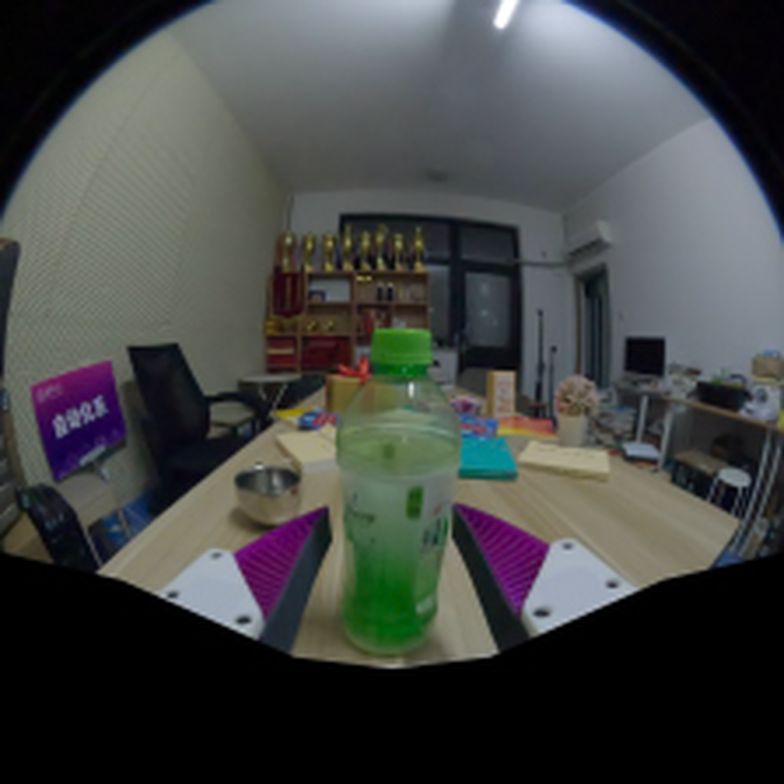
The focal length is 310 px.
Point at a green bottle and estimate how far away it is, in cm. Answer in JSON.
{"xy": [397, 439], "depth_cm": 12.6}
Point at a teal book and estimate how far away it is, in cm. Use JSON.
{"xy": [481, 460], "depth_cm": 48.6}
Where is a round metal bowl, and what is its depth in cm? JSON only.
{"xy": [264, 495], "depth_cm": 28.7}
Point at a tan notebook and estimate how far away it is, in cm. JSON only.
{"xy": [593, 463], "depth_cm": 45.9}
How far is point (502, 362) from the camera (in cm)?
354.9
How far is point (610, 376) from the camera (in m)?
2.830
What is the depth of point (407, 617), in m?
0.138
